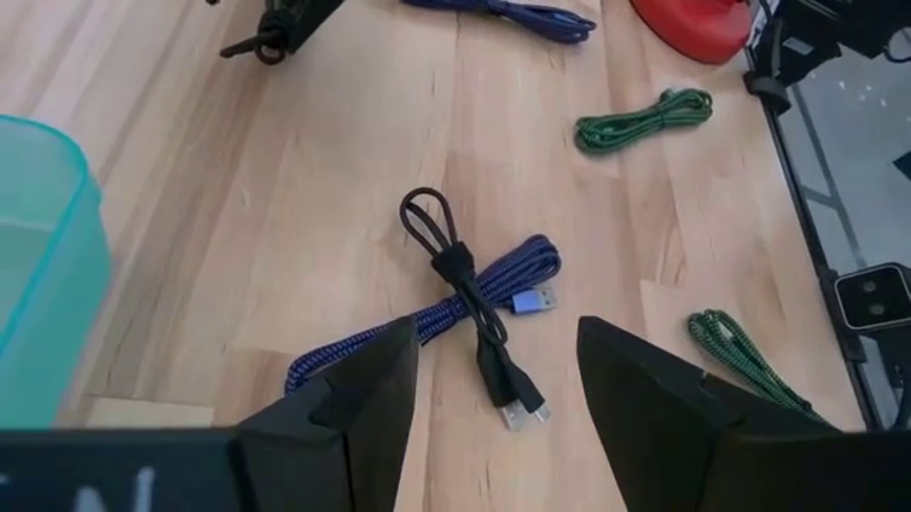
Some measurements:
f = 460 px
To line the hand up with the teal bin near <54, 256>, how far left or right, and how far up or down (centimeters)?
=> The offset is 13.3 cm left and 0.9 cm up.
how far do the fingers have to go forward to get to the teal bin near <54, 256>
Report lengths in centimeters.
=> I'd say 3.3 cm.
